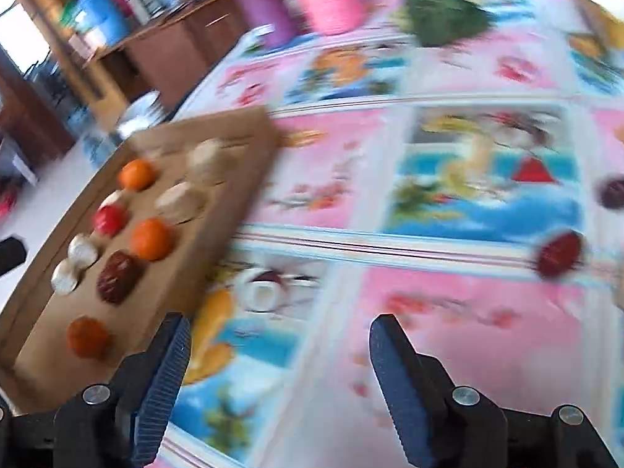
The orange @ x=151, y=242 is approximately 3.3 centimetres in width.
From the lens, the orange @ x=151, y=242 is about 27.6 centimetres away.
